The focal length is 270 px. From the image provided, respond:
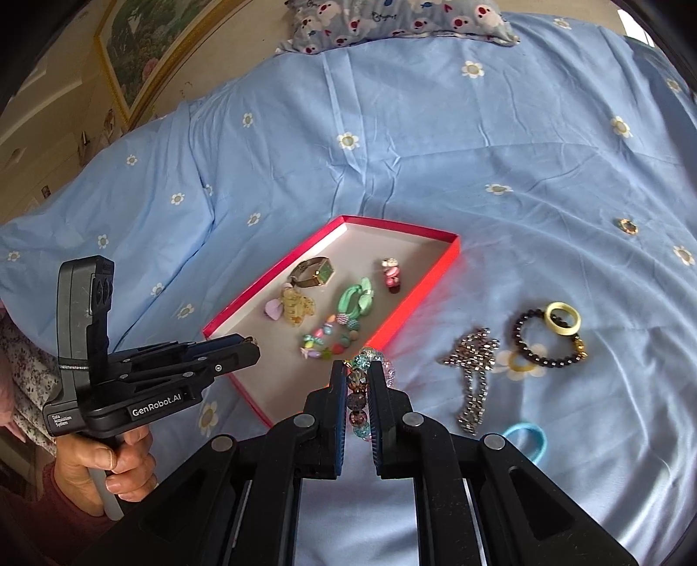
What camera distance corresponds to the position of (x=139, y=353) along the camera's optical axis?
0.174m

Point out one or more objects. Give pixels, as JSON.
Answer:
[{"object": "bead bracelet", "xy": [359, 393]}]

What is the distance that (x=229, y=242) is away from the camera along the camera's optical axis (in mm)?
646

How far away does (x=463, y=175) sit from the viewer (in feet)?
1.373

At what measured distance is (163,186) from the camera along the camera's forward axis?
68.5 cm

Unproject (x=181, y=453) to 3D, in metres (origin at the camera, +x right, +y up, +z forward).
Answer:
(-0.217, -0.194, 0.243)

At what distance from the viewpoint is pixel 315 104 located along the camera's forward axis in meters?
0.490

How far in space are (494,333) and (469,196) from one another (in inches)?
10.11

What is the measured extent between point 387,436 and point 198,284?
0.611 m

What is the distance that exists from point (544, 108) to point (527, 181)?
185 millimetres

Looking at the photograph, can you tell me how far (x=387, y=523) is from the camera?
0.412 feet

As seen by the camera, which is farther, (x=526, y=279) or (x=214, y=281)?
(x=214, y=281)

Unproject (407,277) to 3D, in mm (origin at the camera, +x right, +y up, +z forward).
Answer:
(63, 25, 309)

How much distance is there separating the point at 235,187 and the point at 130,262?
39.7cm

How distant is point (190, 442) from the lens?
0.805 ft

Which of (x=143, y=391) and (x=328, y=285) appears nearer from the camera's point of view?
(x=143, y=391)

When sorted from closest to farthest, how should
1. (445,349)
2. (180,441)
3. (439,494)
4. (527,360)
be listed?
(439,494)
(527,360)
(445,349)
(180,441)

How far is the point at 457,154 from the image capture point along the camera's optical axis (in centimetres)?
43.2
